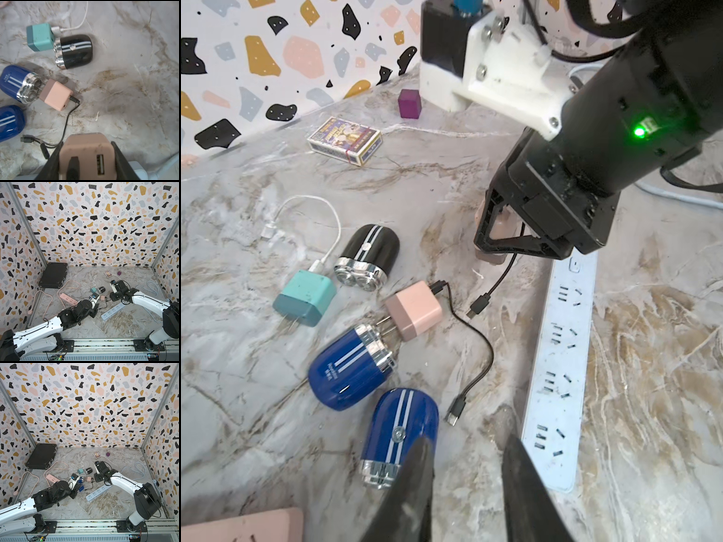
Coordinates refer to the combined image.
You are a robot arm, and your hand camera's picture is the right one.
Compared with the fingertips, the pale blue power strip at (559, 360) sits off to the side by 8.1 centimeters to the right.
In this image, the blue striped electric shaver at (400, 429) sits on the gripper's left.
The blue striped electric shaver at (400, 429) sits 24.4 centimeters from the camera.
